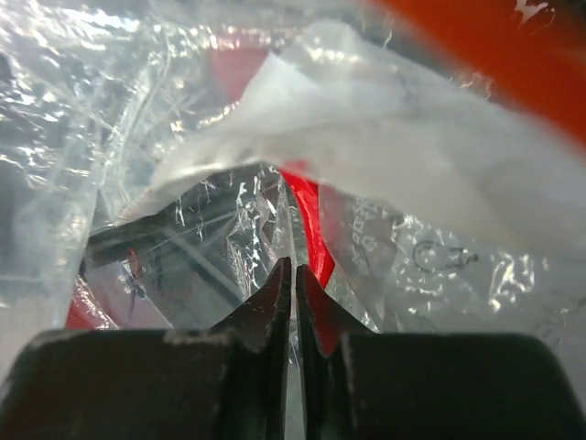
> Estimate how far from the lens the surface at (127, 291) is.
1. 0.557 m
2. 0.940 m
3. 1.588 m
1.
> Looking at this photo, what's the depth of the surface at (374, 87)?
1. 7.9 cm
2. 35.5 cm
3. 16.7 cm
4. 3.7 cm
3.
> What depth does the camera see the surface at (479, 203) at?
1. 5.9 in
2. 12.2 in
1.
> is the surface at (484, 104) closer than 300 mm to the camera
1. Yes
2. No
1.
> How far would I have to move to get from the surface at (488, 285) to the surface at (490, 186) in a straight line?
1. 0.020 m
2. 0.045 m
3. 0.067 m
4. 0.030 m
2.
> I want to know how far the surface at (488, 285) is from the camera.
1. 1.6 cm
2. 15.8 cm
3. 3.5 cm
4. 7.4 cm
2.
